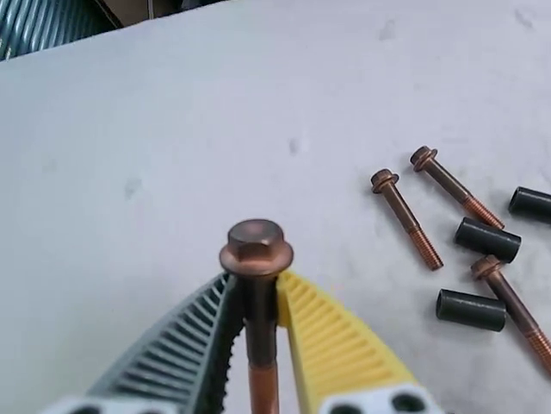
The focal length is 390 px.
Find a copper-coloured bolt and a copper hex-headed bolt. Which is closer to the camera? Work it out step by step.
Copper-coloured bolt: pixel (383, 180), depth ≈ 25.9 cm
Copper hex-headed bolt: pixel (486, 267), depth ≈ 22.0 cm
Depths: 22.0 < 25.9
Closer: copper hex-headed bolt
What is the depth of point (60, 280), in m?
0.29
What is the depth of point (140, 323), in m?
0.26
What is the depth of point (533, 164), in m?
0.25
